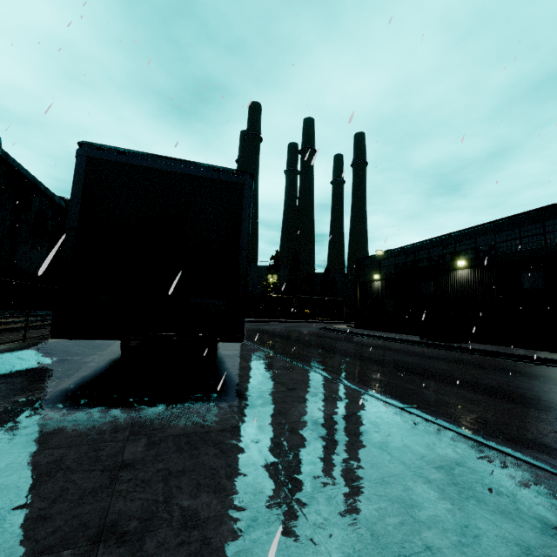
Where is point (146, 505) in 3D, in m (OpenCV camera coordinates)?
(-0.93, 1.60, 1.96)

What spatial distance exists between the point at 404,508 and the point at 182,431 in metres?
2.31

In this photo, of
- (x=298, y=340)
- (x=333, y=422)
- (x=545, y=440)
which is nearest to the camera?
(x=333, y=422)

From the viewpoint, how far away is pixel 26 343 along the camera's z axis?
10.0 m

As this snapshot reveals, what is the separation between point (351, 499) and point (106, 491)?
1849mm

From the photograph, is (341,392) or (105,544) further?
(341,392)

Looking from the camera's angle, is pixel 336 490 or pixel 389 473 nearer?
pixel 336 490

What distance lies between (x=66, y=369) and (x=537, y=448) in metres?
10.2

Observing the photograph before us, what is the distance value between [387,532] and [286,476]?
858 millimetres

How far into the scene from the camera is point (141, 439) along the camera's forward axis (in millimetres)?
2932

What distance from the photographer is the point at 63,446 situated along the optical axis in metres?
2.71

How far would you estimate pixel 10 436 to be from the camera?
285 centimetres

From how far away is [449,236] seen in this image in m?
21.1

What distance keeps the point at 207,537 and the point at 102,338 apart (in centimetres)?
309

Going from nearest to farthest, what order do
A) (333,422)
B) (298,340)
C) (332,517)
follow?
(332,517) < (333,422) < (298,340)

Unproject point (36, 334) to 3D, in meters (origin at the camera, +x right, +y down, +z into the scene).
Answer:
(-10.30, 2.39, 11.88)

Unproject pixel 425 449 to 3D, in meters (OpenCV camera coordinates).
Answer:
(1.58, 1.85, 3.01)

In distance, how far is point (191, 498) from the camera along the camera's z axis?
2.06m

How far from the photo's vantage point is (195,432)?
10.3ft

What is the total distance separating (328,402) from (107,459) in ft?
10.1

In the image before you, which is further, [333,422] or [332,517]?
[333,422]

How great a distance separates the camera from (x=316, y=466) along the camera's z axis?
2561 millimetres

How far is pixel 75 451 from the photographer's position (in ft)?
8.63
